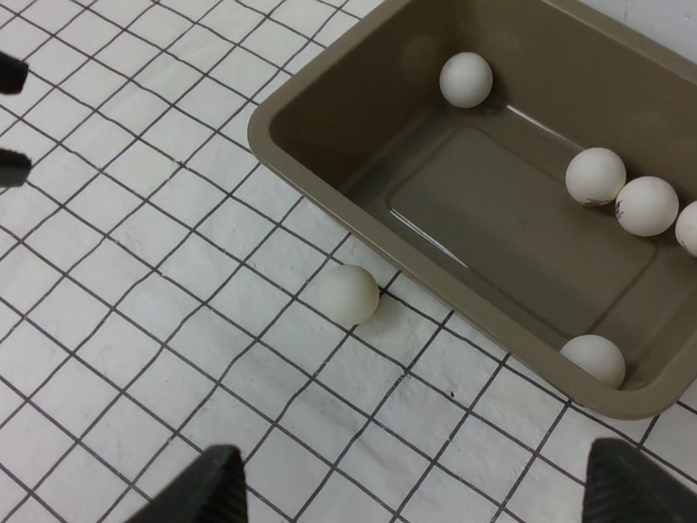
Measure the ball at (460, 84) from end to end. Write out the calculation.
Real size ~ 3.9 cm
Edges: (446, 99), (485, 60)
Apparent size = sqrt((485 - 446)**2 + (99 - 60)**2) = 55 px
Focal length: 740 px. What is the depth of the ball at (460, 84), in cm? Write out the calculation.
Distance from the camera = focal length * real size / apparent size = 740 * 3.9 / 55 = 52.5 cm
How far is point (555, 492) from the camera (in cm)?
43.6
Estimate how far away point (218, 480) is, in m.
0.10
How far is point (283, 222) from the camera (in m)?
0.53
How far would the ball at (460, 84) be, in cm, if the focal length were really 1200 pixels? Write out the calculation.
Distance from the camera = focal length * real size / apparent size = 1200 * 3.9 / 55 = 85.1 cm
